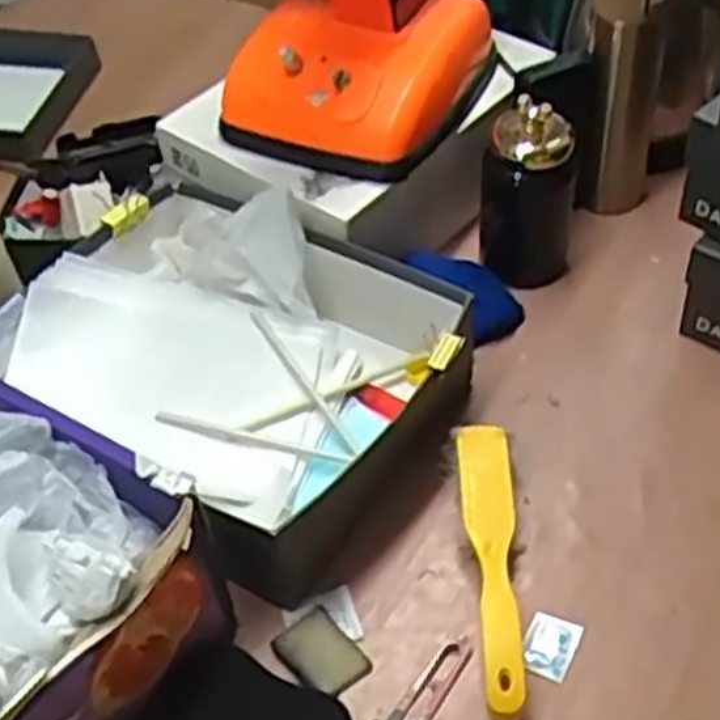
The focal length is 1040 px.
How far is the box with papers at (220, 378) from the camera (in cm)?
81.0
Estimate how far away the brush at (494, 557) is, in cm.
73.2
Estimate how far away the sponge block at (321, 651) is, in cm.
71.4
